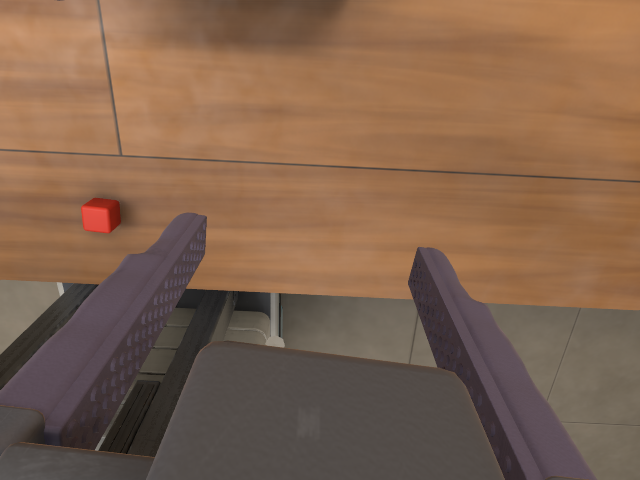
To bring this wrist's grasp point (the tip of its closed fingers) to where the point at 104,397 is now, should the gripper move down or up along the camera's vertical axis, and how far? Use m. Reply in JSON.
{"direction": "down", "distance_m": 0.028}

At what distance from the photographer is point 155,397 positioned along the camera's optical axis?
2.251 ft

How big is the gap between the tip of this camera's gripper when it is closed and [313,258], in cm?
24.0

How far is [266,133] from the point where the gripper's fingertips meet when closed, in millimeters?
215

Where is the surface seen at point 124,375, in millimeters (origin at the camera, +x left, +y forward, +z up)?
(44, 96, -30)

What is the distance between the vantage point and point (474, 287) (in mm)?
419

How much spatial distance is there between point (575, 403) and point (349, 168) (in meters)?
1.570

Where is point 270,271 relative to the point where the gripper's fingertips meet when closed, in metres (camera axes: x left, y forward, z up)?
(0.044, 0.246, -0.026)

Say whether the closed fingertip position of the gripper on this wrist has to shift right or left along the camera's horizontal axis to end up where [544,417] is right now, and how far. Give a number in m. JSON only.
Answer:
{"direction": "right", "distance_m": 0.051}

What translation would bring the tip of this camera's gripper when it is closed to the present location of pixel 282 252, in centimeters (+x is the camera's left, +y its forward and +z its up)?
(3.2, 23.7, -0.8)

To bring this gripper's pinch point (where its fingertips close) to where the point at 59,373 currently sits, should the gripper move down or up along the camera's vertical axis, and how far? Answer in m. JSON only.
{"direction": "down", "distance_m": 0.021}

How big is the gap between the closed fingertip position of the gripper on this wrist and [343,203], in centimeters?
22.0

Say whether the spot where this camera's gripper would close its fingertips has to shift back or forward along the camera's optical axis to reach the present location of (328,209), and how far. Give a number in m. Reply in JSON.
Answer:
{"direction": "forward", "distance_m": 0.218}

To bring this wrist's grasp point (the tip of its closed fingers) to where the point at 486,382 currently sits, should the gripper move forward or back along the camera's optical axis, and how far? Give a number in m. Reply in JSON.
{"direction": "back", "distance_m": 0.069}

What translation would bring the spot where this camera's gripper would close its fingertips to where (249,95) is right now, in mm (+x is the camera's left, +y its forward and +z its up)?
(53, 178, 120)

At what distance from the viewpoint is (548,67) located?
1.096 feet

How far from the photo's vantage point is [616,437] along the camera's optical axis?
1581 millimetres

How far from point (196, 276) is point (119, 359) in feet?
1.093

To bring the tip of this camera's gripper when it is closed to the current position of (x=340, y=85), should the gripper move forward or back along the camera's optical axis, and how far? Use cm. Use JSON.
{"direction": "forward", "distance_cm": 17.3}

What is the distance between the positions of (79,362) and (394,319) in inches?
52.80
